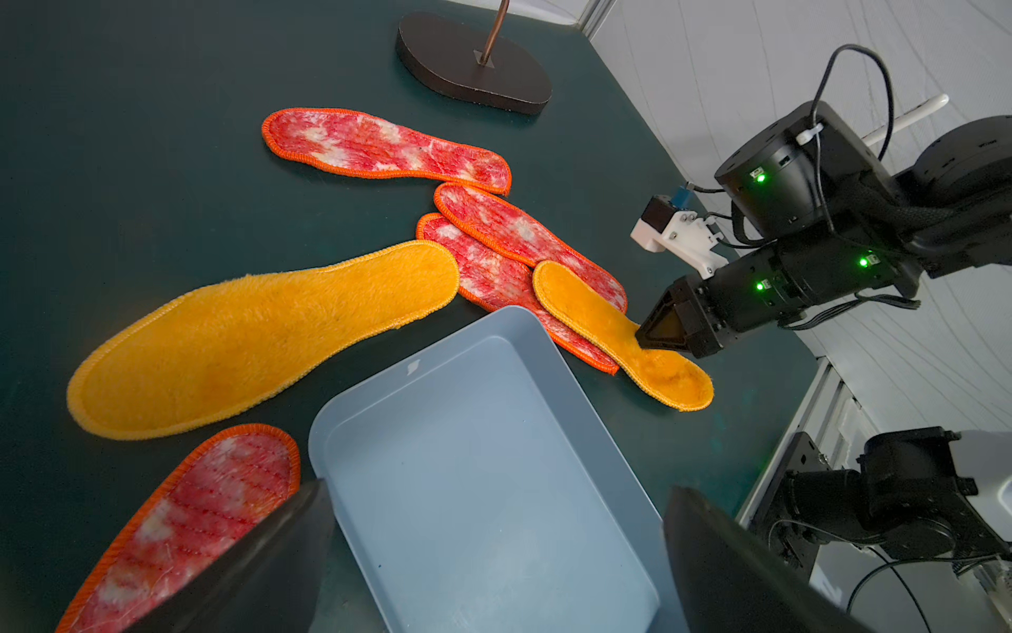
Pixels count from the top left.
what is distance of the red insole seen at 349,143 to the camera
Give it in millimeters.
I'd estimate 325 mm.
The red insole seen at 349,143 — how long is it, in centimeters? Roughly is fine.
It comes to about 24 cm.
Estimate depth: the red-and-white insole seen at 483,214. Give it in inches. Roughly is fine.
Around 14 in.
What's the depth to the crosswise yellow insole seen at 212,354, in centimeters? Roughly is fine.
Depth: 22 cm.
